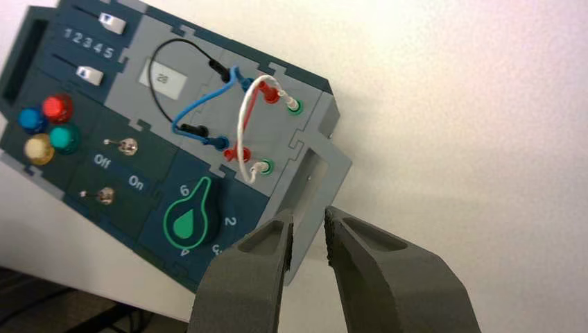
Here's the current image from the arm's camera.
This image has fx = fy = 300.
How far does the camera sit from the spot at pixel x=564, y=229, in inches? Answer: Approx. 11.0 in.
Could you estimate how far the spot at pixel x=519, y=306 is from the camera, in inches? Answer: Approx. 11.1 in.
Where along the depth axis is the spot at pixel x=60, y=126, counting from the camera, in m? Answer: Approx. 0.302 m.
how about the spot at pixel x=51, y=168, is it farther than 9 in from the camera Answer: Yes.
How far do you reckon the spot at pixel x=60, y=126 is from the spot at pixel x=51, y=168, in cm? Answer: Approx. 4.6 cm.
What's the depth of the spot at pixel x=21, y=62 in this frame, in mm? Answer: Approx. 324 mm.
